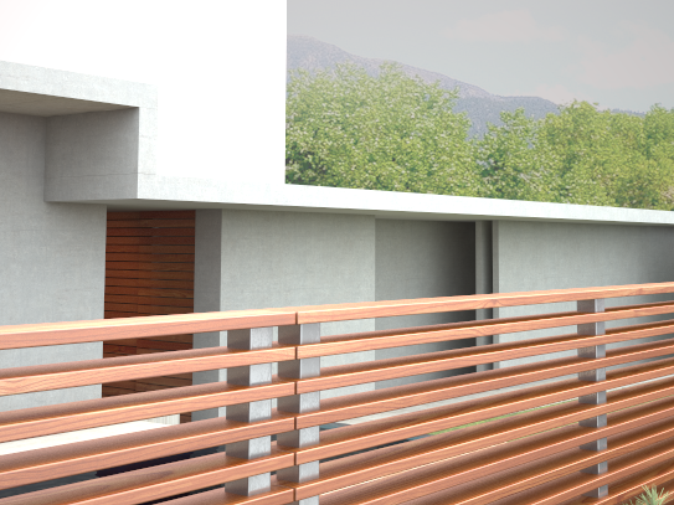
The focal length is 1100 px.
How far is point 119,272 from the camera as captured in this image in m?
15.7

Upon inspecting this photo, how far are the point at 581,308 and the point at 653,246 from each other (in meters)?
21.8

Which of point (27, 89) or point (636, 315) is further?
point (27, 89)

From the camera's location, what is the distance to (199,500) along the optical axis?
264cm

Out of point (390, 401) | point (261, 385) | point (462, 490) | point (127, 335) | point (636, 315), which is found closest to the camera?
point (127, 335)

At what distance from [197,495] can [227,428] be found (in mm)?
210

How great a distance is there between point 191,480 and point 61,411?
365 millimetres

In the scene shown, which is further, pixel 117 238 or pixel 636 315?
pixel 117 238

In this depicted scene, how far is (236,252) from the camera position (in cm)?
1429

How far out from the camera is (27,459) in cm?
223

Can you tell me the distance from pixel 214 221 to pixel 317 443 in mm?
11402

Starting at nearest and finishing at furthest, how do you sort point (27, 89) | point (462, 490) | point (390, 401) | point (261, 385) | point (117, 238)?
point (261, 385)
point (390, 401)
point (462, 490)
point (27, 89)
point (117, 238)

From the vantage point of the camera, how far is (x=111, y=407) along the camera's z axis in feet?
7.65

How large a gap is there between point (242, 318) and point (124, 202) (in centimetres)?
985

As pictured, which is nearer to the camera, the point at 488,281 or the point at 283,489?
the point at 283,489

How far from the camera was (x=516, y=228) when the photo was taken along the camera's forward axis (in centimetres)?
2010

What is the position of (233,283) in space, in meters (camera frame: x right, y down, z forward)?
(-1.32, 0.39, 14.26)

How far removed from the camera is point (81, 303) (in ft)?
40.5

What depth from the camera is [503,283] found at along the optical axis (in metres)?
19.7

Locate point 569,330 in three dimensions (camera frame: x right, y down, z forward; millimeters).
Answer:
(4562, 1522, 21740)

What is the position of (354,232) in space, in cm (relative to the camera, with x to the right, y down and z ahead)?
(26, -30, 1625)

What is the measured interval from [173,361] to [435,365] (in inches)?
41.1

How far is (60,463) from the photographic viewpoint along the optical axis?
221cm
